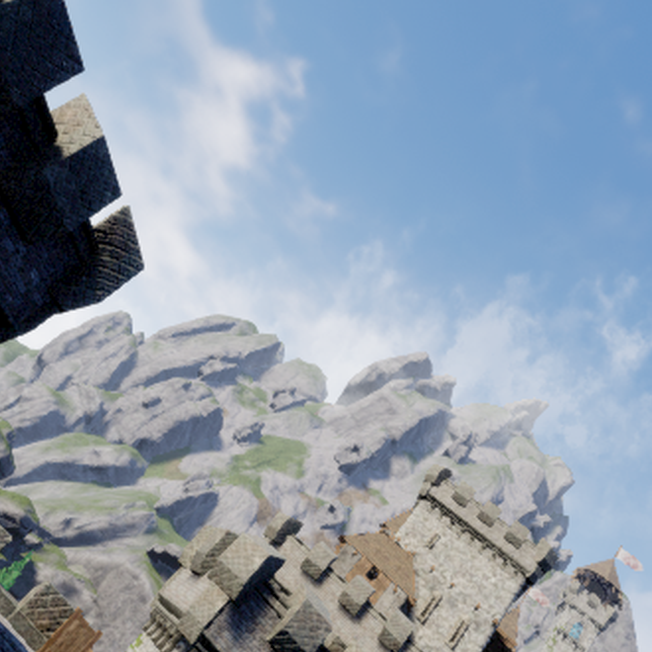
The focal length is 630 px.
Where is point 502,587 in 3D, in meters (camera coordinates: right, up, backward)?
(13.73, -20.60, -53.30)

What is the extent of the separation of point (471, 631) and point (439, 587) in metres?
3.66

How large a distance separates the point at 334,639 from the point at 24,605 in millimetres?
11551

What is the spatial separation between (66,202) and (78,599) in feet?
261

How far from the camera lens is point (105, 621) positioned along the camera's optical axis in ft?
247

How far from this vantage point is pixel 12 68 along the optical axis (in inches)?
312

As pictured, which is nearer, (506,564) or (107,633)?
(506,564)

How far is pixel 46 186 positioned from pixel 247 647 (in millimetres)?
17197

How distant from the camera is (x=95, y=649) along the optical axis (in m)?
73.3

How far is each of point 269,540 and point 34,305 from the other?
33.6 m

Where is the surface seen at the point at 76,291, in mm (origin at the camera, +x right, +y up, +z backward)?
(-4808, 699, -11646)

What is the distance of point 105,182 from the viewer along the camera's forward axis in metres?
10.4

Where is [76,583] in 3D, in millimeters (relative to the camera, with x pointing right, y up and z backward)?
(-30698, -30920, -76378)

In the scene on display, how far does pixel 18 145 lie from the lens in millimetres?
9212

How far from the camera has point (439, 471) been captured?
5758cm

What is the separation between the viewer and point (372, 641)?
128 feet

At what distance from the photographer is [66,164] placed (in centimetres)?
950

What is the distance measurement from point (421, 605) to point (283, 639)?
34.2 meters

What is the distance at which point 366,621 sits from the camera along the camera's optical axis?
3960cm
